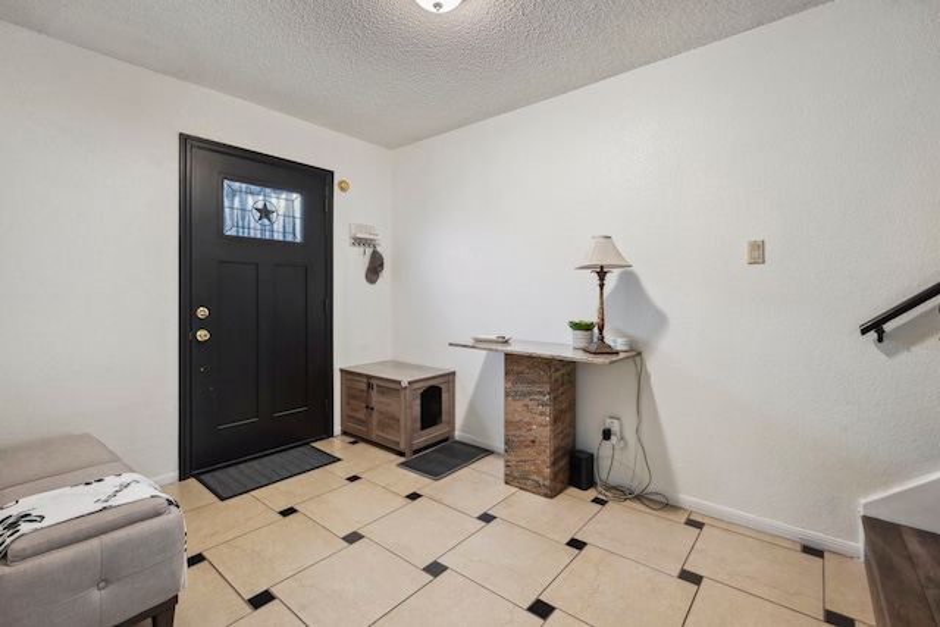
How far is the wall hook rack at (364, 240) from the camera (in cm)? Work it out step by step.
Edges: (365, 224), (365, 254)
Physical size ≈ 28.2 cm
Apparent size = 254 - 224 = 30 px
Focal length ≈ 430 px
Distance = focal length · physical size / apparent size = 430 · 28.2 / 30 = 404.2 cm
